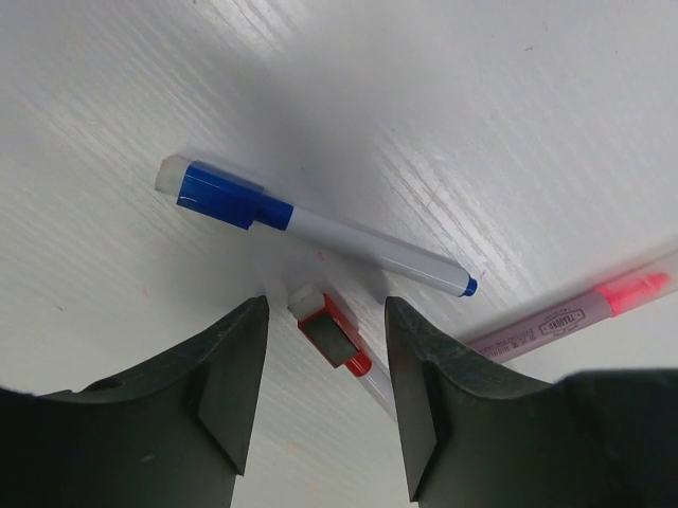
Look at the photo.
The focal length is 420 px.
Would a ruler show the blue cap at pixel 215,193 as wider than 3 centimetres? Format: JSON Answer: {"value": false}
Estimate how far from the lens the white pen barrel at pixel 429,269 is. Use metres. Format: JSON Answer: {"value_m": 0.145}
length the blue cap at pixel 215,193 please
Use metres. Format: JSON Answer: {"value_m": 0.033}
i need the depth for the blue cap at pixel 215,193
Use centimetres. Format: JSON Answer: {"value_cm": 12.0}
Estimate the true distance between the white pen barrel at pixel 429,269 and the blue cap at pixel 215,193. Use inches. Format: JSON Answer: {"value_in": 3.0}
